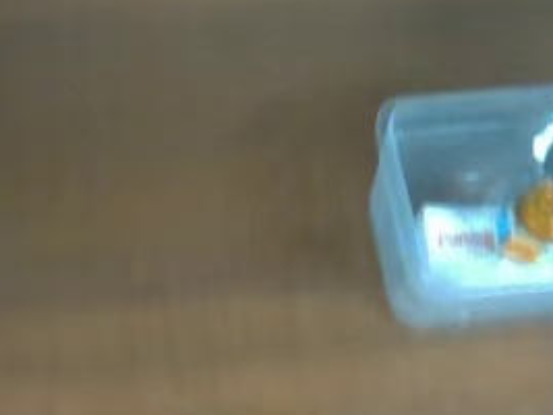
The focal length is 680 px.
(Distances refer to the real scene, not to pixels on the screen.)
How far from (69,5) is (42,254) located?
0.238 metres

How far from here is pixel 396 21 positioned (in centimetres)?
60.4

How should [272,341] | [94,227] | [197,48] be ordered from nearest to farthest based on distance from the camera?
[272,341] → [94,227] → [197,48]

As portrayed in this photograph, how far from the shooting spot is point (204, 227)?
0.492 metres

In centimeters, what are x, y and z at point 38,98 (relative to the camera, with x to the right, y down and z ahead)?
(-19.1, -8.6, 53.7)

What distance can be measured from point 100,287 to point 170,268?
5.0 cm

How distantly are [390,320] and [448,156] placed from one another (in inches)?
4.91

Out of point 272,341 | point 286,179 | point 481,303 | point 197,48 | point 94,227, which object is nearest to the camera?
point 481,303

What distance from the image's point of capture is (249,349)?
17.70 inches

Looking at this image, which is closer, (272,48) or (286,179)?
(286,179)

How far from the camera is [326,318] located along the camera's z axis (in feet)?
1.523

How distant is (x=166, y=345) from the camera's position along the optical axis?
1.466 feet

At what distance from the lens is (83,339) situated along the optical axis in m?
0.445

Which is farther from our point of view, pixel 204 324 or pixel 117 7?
pixel 117 7

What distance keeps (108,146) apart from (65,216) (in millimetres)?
67

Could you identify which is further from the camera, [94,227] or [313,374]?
[94,227]

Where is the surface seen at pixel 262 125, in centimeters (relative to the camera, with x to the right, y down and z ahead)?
(-1.2, -6.4, 53.9)

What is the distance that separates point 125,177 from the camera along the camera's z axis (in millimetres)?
507

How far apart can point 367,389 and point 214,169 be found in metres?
0.198

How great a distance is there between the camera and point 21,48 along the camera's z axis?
0.560 meters

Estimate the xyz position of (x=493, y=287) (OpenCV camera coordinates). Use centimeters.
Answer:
(12.6, 4.7, 39.1)

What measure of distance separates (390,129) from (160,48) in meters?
0.239

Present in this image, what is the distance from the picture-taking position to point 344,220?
1.650 ft
